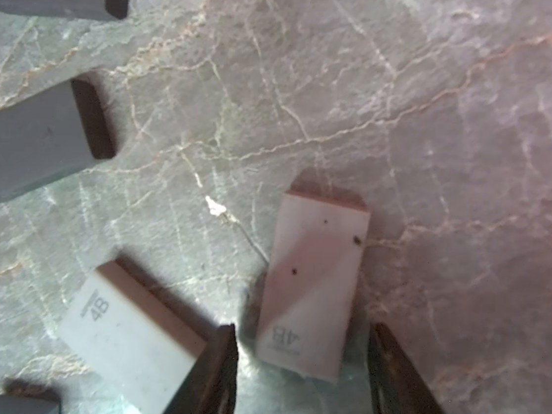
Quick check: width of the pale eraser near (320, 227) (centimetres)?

Probably around 2.5 cm.

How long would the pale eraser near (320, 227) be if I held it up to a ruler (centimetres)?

I'd put the pale eraser near (320, 227) at 4.6 cm.

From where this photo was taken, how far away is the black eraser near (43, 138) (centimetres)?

Approximately 10.3 cm.

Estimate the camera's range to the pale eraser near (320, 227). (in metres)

Depth: 0.092 m.

